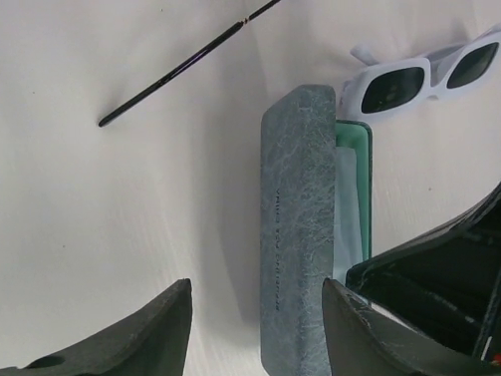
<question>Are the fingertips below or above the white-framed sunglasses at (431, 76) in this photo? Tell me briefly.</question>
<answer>The fingertips appear below the white-framed sunglasses at (431, 76) in the photo.</answer>
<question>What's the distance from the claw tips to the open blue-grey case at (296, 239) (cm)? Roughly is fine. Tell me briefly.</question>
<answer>roughly 5 cm</answer>
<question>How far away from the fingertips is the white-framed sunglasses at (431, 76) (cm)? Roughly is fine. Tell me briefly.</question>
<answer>Around 23 cm to the white-framed sunglasses at (431, 76).</answer>
